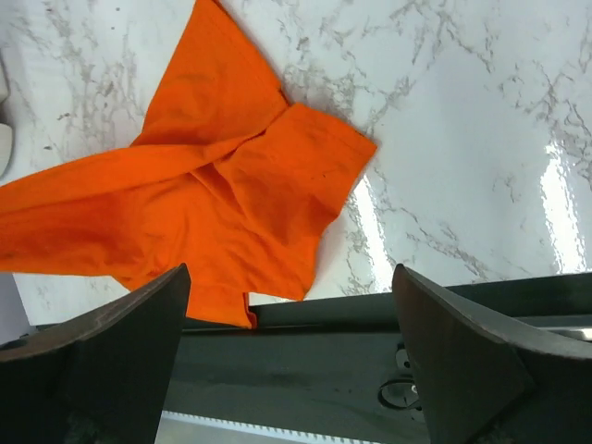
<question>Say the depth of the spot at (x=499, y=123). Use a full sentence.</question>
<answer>From the viewpoint of this photo, the spot at (x=499, y=123) is 247 millimetres away.</answer>
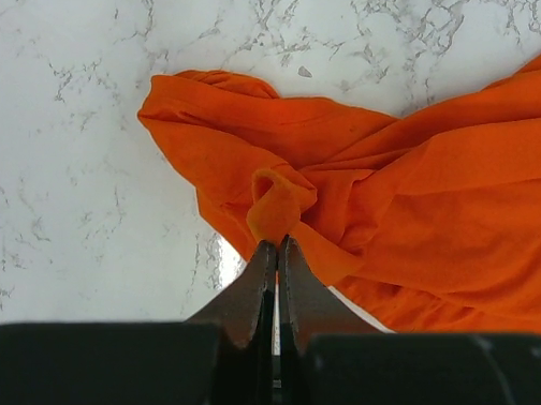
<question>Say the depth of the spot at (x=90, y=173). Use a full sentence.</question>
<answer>From the viewpoint of this photo, the spot at (x=90, y=173) is 327 millimetres away.</answer>
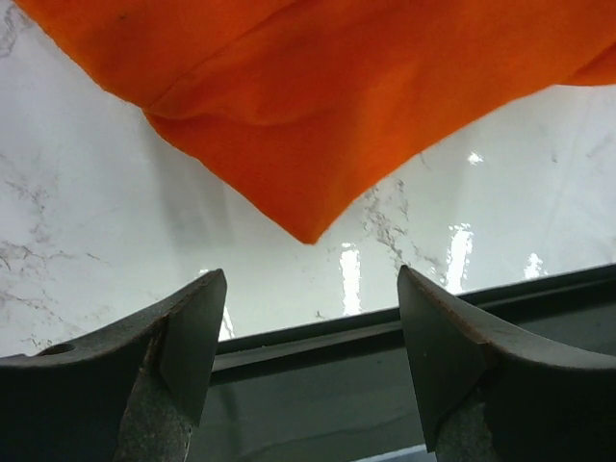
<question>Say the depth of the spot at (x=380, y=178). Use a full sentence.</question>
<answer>From the viewpoint of this photo, the spot at (x=380, y=178) is 149 millimetres away.</answer>
